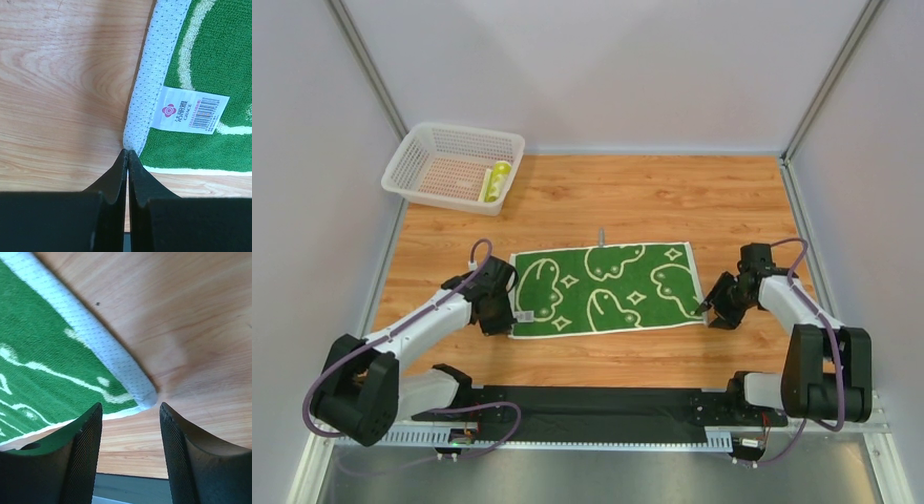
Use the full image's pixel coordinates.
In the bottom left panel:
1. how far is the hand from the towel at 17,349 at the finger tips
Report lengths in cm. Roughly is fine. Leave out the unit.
10
